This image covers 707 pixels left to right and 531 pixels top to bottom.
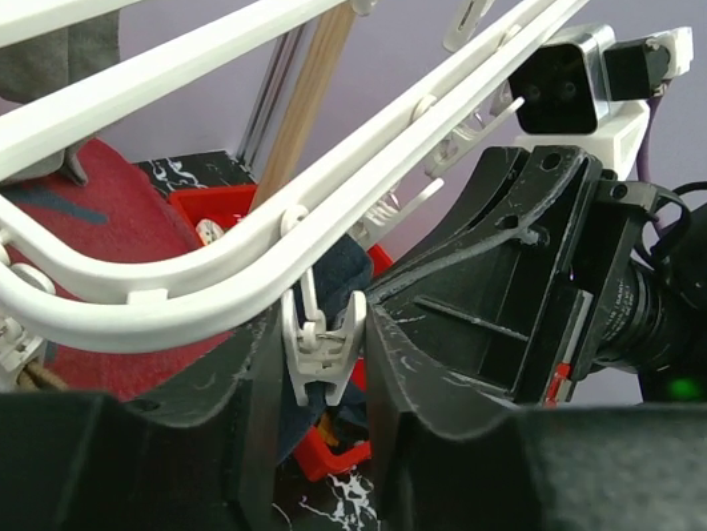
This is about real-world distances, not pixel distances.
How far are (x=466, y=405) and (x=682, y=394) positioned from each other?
0.824ft

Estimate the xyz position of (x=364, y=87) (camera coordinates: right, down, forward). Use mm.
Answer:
(17, -283, 815)

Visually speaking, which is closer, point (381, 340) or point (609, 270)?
point (381, 340)

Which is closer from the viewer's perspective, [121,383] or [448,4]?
[121,383]

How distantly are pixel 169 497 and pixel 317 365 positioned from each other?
96mm

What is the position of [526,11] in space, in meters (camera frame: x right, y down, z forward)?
(0.076, -0.111, 0.226)

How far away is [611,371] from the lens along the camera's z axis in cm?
69.2

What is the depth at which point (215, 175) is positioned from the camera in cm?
91.1

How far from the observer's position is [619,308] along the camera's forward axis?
22.7cm

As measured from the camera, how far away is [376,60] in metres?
0.79

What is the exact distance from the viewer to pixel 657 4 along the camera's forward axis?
0.55 metres

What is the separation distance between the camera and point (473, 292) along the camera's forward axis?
201mm

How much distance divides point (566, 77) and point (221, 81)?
732 mm

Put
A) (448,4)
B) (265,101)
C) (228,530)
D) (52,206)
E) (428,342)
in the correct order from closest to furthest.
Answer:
(228,530)
(428,342)
(52,206)
(448,4)
(265,101)

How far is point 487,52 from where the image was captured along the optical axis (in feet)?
0.68

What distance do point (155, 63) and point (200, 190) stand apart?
587mm

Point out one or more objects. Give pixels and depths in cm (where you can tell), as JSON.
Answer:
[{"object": "clip", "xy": [325, 346], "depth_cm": 14.3}, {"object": "hanger", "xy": [172, 286]}]

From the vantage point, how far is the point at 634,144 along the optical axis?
0.22 meters
